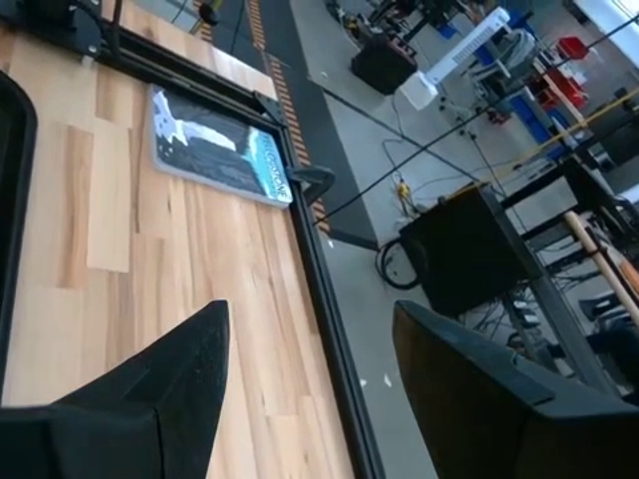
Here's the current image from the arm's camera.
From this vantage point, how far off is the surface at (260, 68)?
That's 286.0 centimeters.
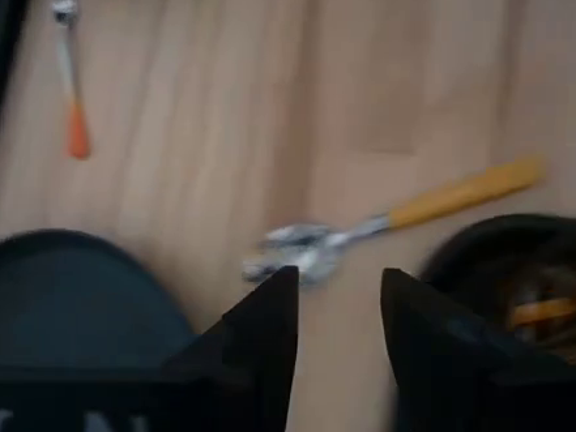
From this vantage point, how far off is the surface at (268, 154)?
That's 29.3 centimeters.
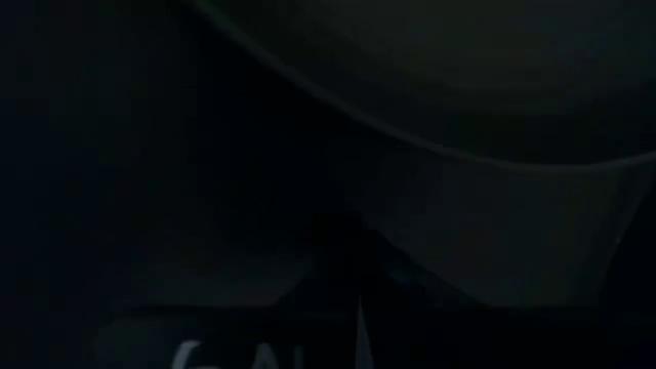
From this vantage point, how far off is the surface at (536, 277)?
That's 13.9 centimeters.
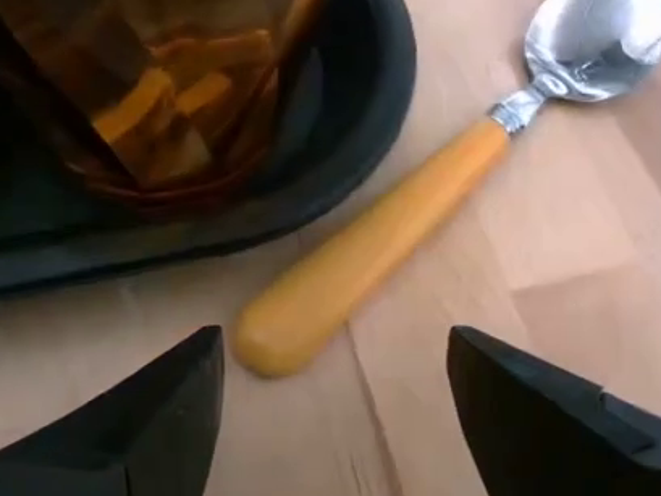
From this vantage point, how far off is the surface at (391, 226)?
That's 13.9 centimeters.
